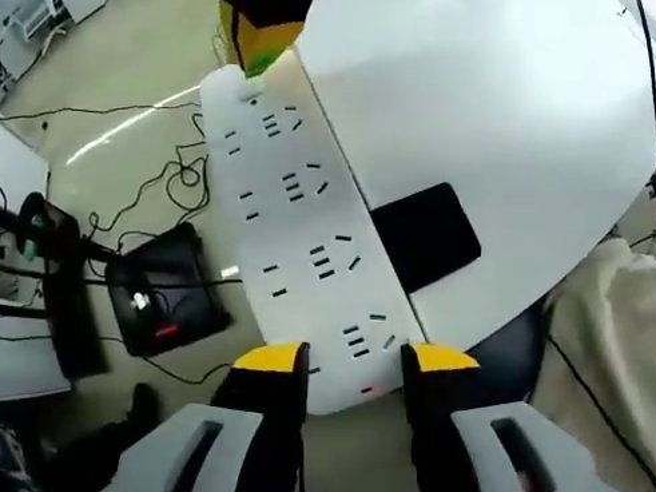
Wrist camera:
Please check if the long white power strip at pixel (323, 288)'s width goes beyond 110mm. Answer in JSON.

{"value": false}

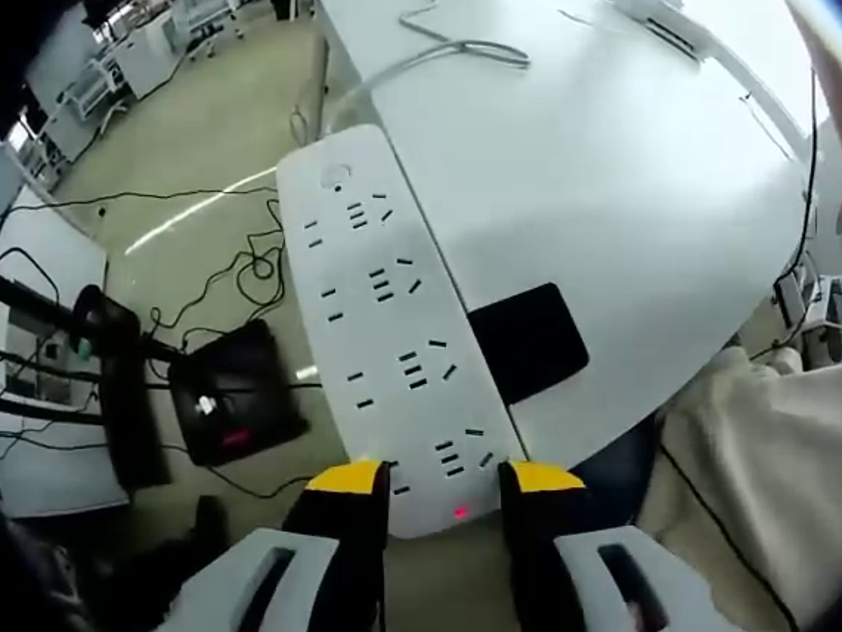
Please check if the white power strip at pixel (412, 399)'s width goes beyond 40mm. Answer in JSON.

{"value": true}

